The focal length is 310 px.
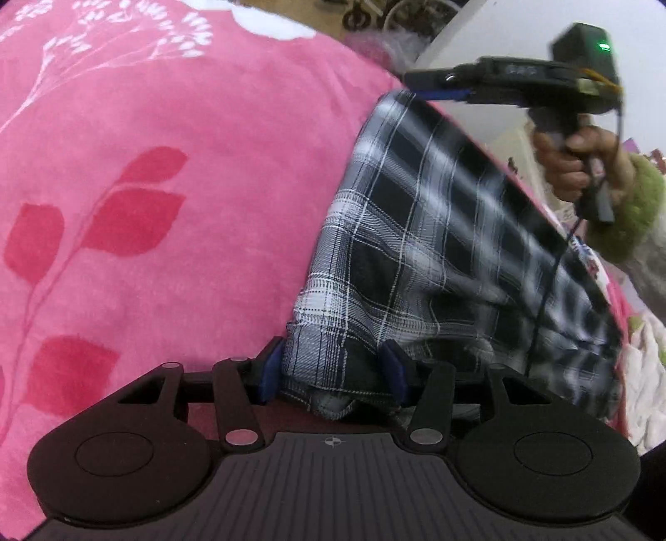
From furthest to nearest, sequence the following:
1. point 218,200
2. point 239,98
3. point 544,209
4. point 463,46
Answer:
point 463,46
point 544,209
point 239,98
point 218,200

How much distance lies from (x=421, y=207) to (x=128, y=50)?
26.8 cm

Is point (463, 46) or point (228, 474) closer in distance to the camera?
point (228, 474)

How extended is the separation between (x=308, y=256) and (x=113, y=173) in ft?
0.410

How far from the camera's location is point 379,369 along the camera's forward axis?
140mm

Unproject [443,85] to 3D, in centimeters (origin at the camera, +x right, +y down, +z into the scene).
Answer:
(8.6, -14.9, 20.2)

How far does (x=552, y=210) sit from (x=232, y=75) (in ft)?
2.537

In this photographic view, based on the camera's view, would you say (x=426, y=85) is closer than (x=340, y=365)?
No

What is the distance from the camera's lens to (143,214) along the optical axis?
0.456 feet

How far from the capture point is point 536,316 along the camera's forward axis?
0.237 meters

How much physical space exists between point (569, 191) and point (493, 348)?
0.159 meters

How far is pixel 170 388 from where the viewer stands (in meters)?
0.073

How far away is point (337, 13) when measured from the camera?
132.5 centimetres

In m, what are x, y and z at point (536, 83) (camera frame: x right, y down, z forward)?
(0.143, -0.135, 0.154)

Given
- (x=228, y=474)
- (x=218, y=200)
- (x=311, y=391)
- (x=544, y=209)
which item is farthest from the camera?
(x=544, y=209)

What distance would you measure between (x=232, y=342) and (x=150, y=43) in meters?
0.251

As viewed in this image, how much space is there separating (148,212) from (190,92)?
0.100 metres

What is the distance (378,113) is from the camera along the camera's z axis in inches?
8.58

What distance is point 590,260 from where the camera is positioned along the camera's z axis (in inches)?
15.08

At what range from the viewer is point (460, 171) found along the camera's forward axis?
0.251m

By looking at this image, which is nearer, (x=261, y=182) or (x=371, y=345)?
(x=371, y=345)

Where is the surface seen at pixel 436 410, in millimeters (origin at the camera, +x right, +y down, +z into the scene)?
(26, 35, 72)

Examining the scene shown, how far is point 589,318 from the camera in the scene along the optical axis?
0.943 ft
